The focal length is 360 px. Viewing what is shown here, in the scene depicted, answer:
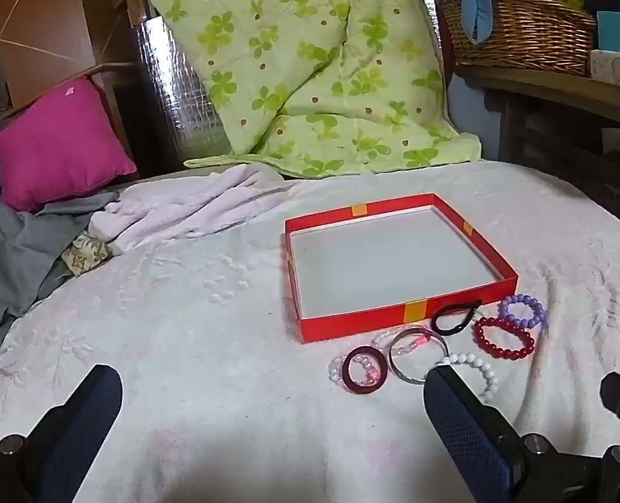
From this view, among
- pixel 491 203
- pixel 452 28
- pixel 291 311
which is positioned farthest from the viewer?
pixel 452 28

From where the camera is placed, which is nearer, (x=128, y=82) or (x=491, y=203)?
(x=491, y=203)

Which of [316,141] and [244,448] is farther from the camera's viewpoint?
[316,141]

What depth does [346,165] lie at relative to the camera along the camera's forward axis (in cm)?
89.2

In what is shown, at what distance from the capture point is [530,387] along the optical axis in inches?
10.85

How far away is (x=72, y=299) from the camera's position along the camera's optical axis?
55.1 cm

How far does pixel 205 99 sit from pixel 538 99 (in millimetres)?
1214

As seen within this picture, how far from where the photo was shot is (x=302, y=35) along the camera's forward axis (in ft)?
3.08

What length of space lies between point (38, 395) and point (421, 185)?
794 mm

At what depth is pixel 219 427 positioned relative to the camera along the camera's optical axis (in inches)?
11.75

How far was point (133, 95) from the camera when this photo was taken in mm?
1038

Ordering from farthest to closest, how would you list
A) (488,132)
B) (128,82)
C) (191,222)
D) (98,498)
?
(488,132)
(128,82)
(191,222)
(98,498)

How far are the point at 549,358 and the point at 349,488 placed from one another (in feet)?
0.78

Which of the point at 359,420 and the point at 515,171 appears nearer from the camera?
the point at 359,420

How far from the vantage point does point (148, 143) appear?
3.684 ft

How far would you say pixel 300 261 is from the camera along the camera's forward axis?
0.53m

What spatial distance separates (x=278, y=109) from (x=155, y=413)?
93.8 centimetres

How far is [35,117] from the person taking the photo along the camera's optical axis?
0.74m

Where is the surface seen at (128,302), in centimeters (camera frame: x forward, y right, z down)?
(50.3, -28.2, 7.9)

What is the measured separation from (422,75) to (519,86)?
1.124 feet

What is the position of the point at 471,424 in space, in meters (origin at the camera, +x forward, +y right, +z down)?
(0.077, 0.043, 0.043)

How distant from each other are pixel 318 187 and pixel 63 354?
2.032 ft

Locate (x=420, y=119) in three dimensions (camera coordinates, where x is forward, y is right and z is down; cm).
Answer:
(101.3, 34.6, -40.6)
